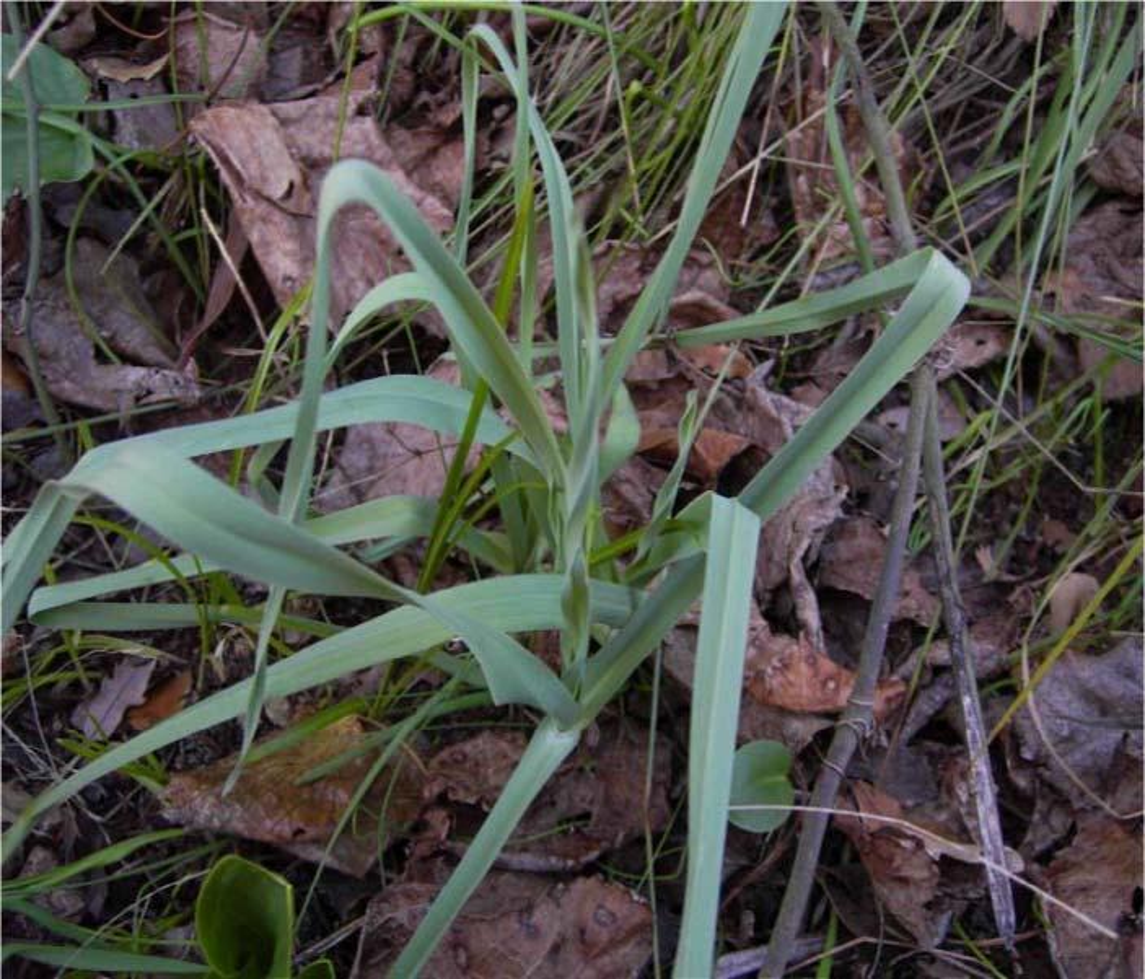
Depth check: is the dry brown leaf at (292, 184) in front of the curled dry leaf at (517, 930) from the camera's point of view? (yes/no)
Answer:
no
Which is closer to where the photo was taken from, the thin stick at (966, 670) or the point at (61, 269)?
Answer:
The thin stick at (966, 670), by the look of it.
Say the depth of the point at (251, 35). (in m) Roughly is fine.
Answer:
The depth is 0.66 metres.
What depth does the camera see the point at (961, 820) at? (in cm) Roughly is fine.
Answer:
Approximately 52 centimetres.
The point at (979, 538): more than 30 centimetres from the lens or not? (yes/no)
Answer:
yes
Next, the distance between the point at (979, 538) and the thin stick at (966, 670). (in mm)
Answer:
I'd say 81 millimetres.
